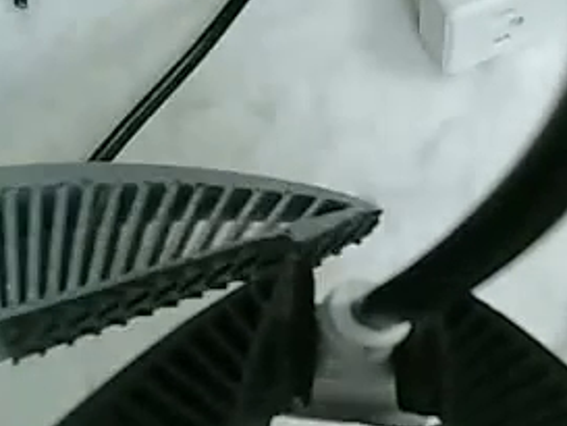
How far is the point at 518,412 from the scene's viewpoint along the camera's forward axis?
3.97 inches

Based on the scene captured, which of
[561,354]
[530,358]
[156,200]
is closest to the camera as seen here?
[530,358]

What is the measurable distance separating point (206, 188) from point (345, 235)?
0.03m

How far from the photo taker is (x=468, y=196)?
280 millimetres

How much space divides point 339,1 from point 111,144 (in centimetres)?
8.9

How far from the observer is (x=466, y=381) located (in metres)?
0.11

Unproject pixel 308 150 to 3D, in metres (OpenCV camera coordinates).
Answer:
(0.008, -0.019, 0.292)

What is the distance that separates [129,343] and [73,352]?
0.61 inches

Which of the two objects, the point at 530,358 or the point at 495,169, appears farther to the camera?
the point at 495,169

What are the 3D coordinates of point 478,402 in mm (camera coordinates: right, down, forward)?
(21, 21, 103)

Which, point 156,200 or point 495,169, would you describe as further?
point 495,169

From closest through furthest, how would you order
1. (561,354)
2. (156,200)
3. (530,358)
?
(530,358)
(156,200)
(561,354)

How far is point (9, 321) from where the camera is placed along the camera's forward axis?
13.6 cm

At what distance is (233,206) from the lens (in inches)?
6.16

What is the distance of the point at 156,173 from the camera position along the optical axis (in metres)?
0.15

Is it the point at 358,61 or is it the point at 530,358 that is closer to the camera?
the point at 530,358

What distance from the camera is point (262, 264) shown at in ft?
0.52

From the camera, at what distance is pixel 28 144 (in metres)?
0.30

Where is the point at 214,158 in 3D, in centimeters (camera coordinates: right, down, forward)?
(-2.1, -1.7, 29.5)

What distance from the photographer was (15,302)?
13.7 cm

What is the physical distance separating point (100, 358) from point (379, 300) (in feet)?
0.56
